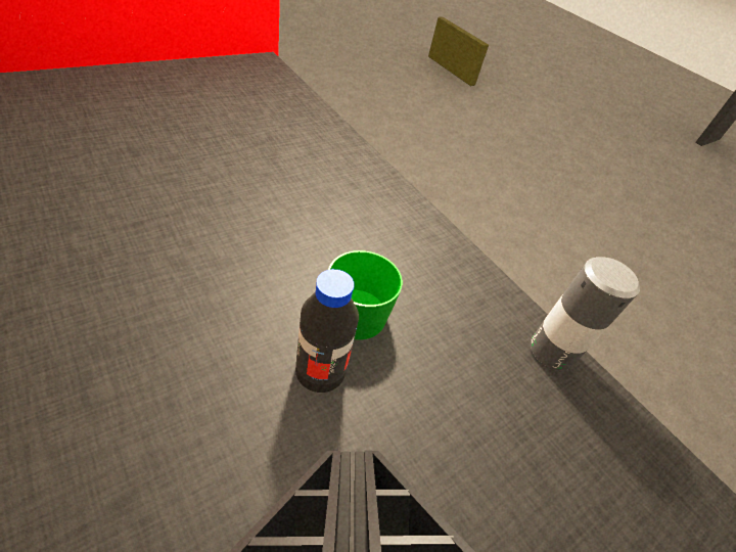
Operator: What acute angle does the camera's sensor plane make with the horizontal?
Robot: 44°
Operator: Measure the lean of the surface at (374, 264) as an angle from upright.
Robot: 3°
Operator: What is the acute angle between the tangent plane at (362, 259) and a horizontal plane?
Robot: 87°
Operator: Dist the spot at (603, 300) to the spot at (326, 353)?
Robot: 260 mm
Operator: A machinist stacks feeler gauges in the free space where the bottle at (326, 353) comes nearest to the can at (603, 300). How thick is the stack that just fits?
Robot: 216 mm
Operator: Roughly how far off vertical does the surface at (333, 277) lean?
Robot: 90°
